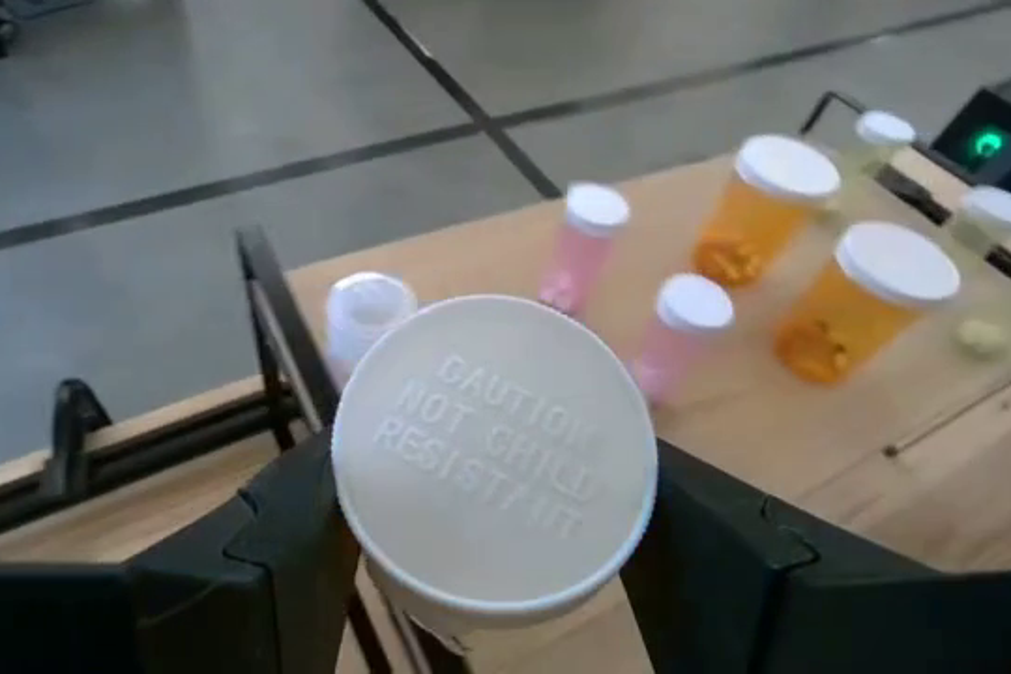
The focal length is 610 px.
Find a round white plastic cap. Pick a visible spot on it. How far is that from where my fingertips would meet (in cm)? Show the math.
Where the fingertips would meet: at (493, 449), depth ≈ 11.0 cm
Round white plastic cap: at (493, 455), depth ≈ 7.9 cm
Ahead = object depth − fingertip depth = 7.9 − 11.0 = -3.1 cm
Right of the fingertips ≈ -0.3 cm
Down from the fingertips ≈ -0.4 cm
Straight-line distance = √(ahead² + right² + down²) = √((-3.1)² + (-0.3)² + (-0.4)²) = 3.1 cm
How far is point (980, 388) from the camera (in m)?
0.299
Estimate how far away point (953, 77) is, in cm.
264.6
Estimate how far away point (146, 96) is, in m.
2.032
